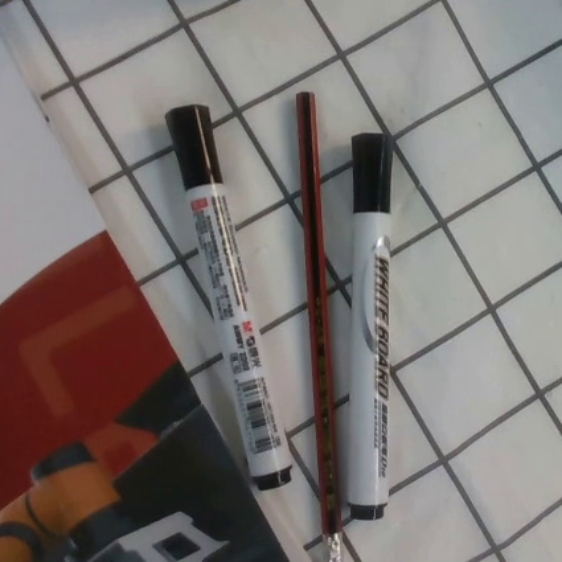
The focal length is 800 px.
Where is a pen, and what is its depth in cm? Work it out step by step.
Pixel: (267, 455)
Endpoints: (184, 108), (274, 487)
Apparent span = √((274 − 184)² + (487 − 108)²) = 390 px
True span ≈ 14.2 cm
Distance from the camera = focal length × true span ÷ apparent span = 800 × 14.2 ÷ 390 = 29.1 cm
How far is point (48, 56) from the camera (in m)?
0.31
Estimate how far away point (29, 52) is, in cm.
30.6
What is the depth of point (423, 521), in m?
0.31
